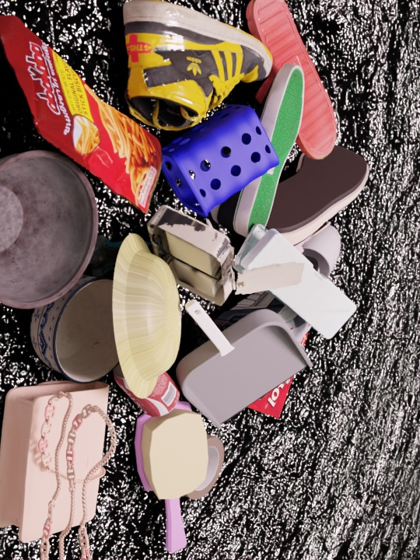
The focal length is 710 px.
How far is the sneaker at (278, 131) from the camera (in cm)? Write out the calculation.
Edge pixels: (299, 69), (225, 227)
Real size parallel to the image plane ≈ 23.3 cm
Size in pixels = sqrt((299 - 225)^2 + (227 - 69)^2) = 174 px
Distance = focal length * real size / size in pixels = 710 * 23.3 / 174 = 95.1 cm
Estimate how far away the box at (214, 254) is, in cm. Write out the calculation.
Edge pixels: (146, 226), (298, 281)
Real size parallel to the image plane ≈ 19.4 cm
Size in pixels = sqrt((298 - 146)^2 + (281 - 226)^2) = 162 px
Distance = focal length * real size / size in pixels = 710 * 19.4 / 162 = 85.0 cm
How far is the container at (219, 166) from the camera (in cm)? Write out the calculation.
Edge pixels: (172, 189), (264, 128)
Real size parallel to the image plane ≈ 13.2 cm
Size in pixels = sqrt((264 - 172)^2 + (189 - 128)^2) = 110 px
Distance = focal length * real size / size in pixels = 710 * 13.2 / 110 = 85.2 cm
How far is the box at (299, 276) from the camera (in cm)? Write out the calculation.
Edge pixels: (241, 247), (336, 332)
Real size parallel to the image plane ≈ 17.5 cm
Size in pixels = sqrt((336 - 241)^2 + (332 - 247)^2) = 127 px
Distance = focal length * real size / size in pixels = 710 * 17.5 / 127 = 97.8 cm
